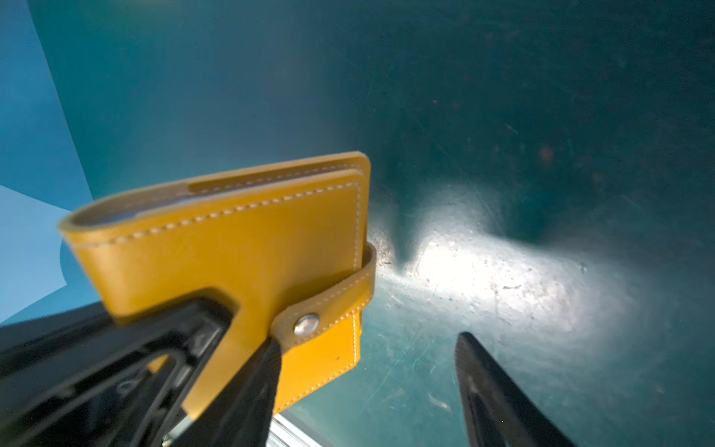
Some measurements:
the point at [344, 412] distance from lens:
9.2 inches
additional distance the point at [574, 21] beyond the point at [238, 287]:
0.8 inches
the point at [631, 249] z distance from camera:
4.1 inches
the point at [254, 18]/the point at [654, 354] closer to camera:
The point at [654, 354]
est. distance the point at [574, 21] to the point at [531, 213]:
2.9 inches
